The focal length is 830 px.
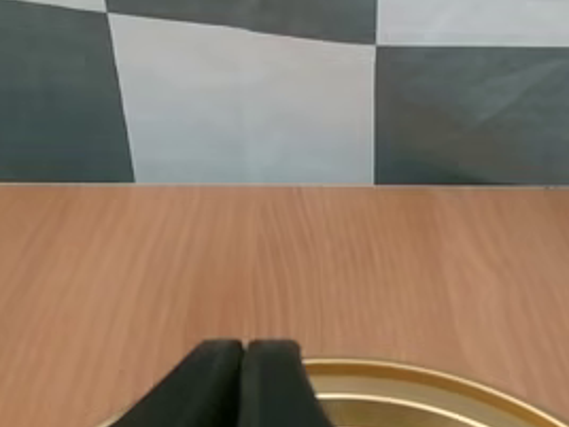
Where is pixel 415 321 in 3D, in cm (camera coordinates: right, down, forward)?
(5.8, 4.7, 36.2)

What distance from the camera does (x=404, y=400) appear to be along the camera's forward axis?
229 mm

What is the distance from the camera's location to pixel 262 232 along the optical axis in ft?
1.40

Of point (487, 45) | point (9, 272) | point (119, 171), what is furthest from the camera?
point (119, 171)

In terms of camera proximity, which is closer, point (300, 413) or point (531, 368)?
point (300, 413)

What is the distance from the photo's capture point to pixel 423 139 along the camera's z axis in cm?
47.1

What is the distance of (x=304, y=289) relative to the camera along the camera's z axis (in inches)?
15.15

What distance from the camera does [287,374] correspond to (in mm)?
109

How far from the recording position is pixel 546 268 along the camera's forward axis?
15.49 inches

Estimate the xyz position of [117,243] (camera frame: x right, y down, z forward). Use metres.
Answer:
(-0.083, 0.014, 0.424)

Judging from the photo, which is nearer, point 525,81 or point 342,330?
point 342,330

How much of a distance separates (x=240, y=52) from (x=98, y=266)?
149 mm

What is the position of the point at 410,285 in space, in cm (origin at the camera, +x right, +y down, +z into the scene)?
(5.9, 3.3, 38.5)

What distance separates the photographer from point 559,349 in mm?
344

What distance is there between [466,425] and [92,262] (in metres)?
0.24

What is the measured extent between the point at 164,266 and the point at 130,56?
15.3 cm

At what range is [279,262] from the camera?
40.4cm

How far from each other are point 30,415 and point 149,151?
23.5 cm

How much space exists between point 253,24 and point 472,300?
0.648ft

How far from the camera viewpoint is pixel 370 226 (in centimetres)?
42.9

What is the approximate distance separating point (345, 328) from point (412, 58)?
0.558 ft

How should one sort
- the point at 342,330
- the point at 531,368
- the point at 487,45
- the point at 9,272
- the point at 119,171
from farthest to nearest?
the point at 119,171, the point at 487,45, the point at 9,272, the point at 342,330, the point at 531,368

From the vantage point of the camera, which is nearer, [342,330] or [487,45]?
[342,330]
